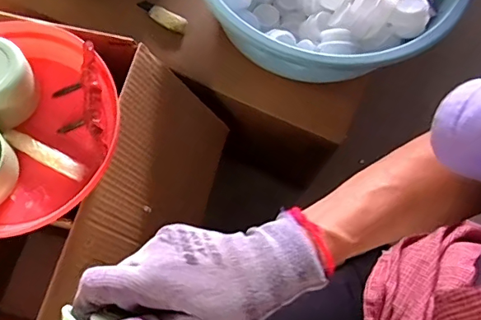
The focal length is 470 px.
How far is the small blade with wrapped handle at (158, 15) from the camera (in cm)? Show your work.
Edges: (136, 4), (186, 29)
Actual size ~ 8.9 cm
Apparent size = sqrt((186 - 136)**2 + (29 - 4)**2) = 56 px
Depth = focal length * actual size / apparent size = 470 * 8.9 / 56 = 74.7 cm
